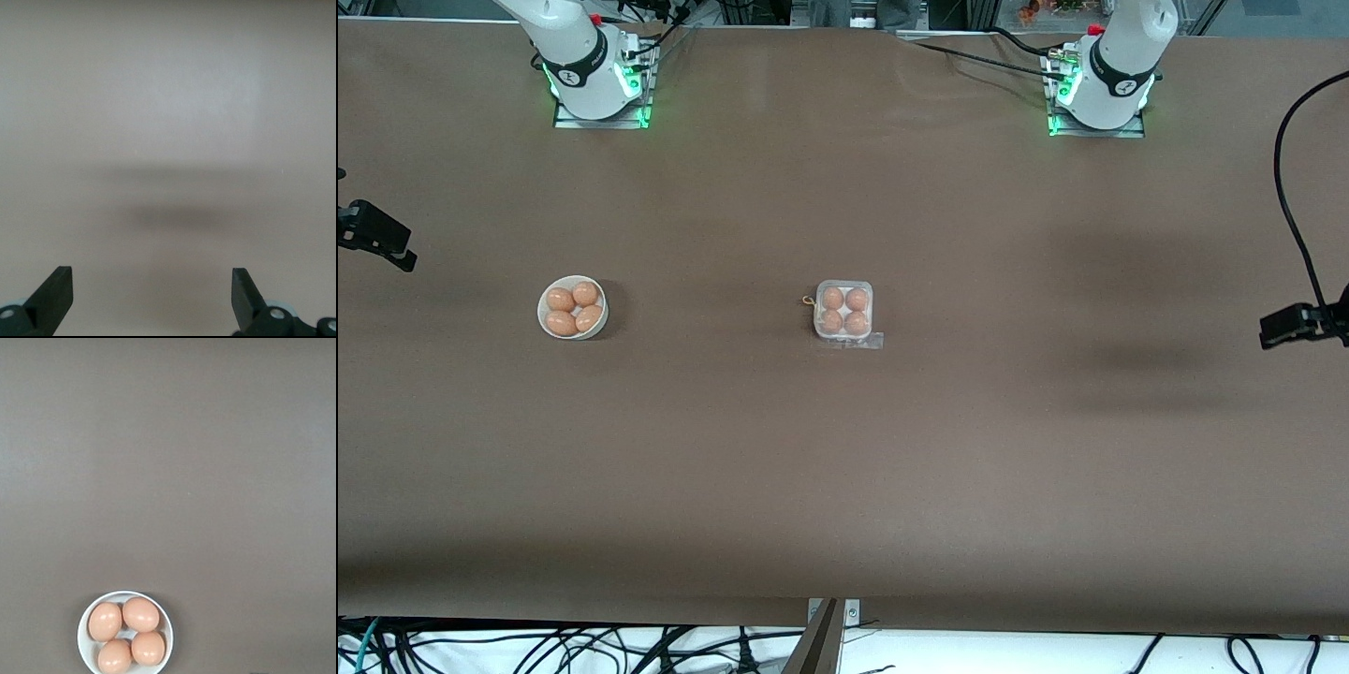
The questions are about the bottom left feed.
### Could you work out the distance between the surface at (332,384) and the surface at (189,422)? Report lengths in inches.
Around 7 in.

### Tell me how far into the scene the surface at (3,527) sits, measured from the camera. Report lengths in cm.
The surface at (3,527) sits about 57 cm away.

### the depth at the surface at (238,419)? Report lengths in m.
It's about 0.57 m away.

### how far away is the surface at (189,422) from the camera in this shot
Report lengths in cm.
The depth is 57 cm.

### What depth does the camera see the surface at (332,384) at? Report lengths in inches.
It's 22 in away.

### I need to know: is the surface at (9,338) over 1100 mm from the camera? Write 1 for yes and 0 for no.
0

